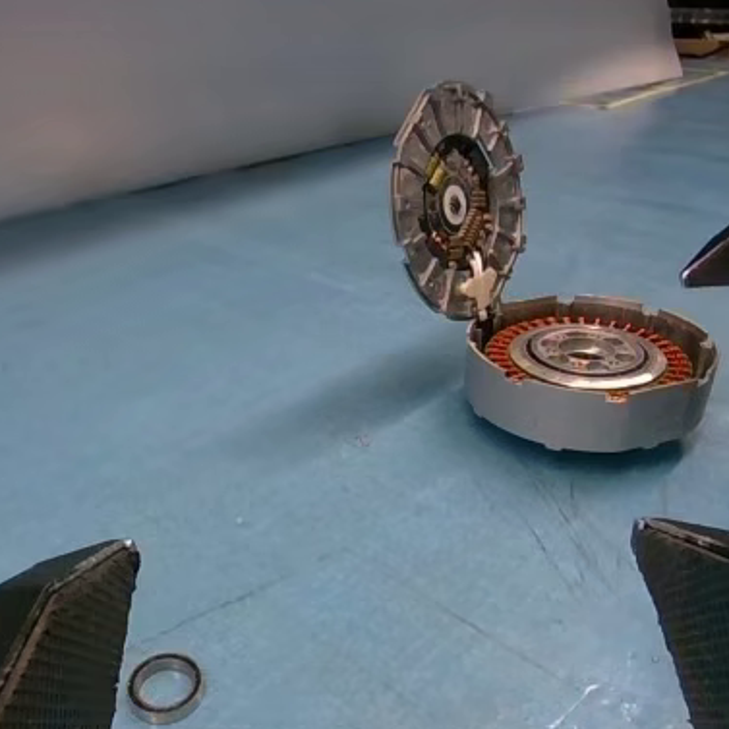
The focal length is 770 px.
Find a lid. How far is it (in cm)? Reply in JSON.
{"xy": [455, 184], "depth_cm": 30.4}
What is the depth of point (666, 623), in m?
0.100
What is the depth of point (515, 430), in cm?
28.1
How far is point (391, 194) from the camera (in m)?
0.275
